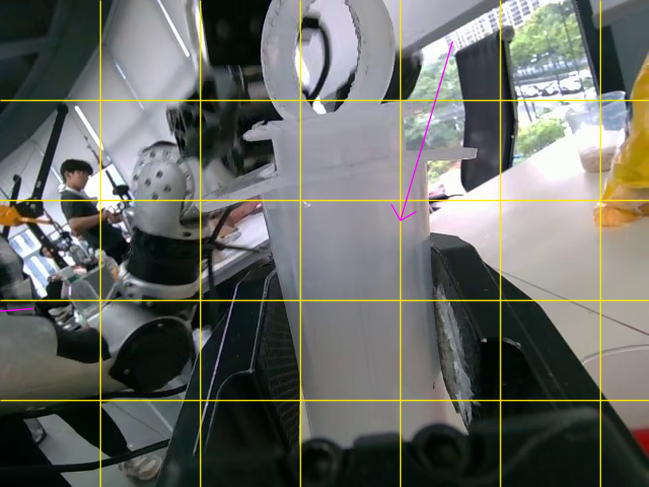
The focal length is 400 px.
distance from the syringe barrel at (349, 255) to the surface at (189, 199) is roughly 24.0 cm
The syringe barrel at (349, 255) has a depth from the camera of 7.7 cm.
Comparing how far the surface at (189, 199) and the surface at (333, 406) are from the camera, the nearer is the surface at (333, 406).
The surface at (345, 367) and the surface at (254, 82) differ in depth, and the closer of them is the surface at (345, 367).
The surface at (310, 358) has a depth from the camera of 8.4 cm.
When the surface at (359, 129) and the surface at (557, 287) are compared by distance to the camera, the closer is the surface at (359, 129).
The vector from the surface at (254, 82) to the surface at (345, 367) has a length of 14.2 cm.
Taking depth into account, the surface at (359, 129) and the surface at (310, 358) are 4.7 cm apart.
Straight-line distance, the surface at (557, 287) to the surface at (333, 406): 39.0 cm.
